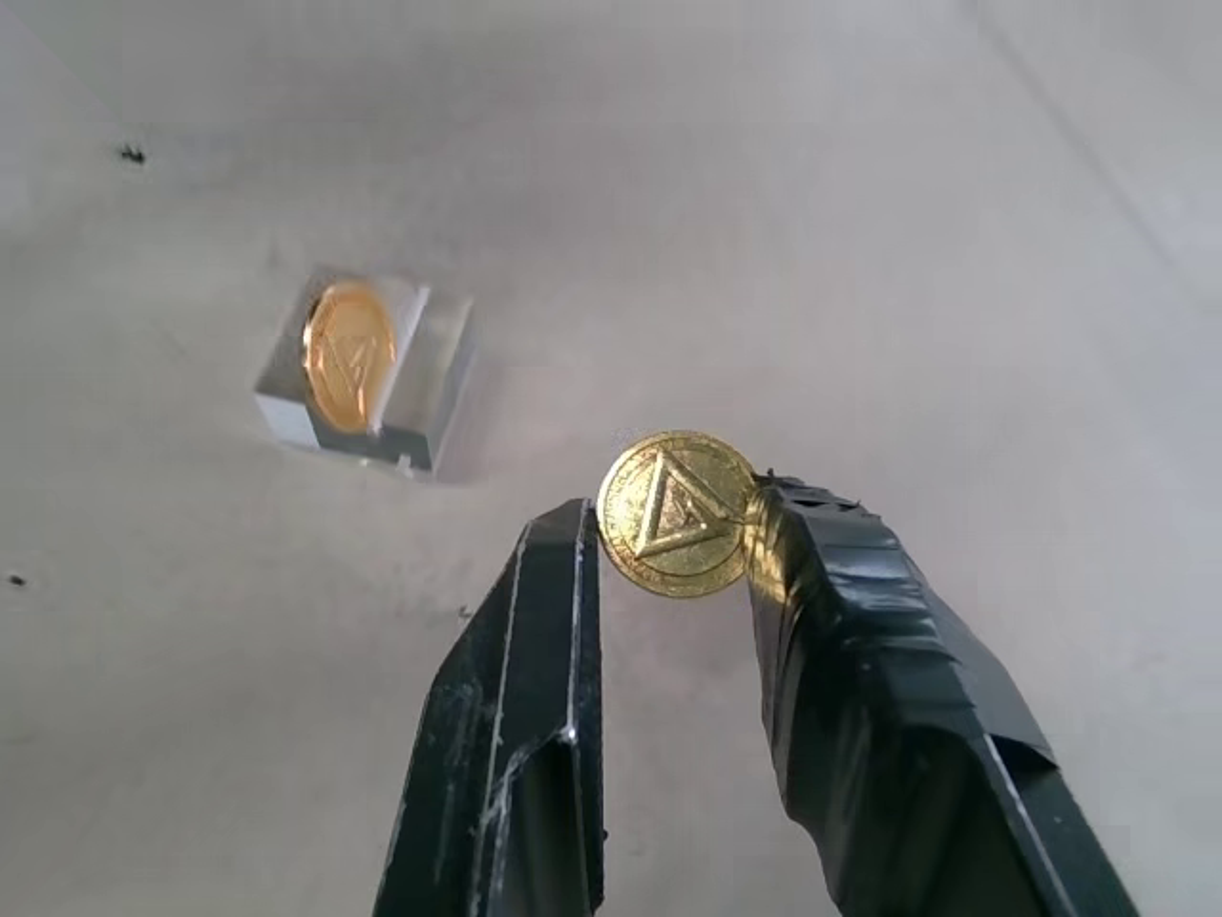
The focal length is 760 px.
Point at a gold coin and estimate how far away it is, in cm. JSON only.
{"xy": [676, 491], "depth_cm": 9.9}
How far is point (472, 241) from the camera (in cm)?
16.5
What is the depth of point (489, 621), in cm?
7.2
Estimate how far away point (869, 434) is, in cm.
15.3
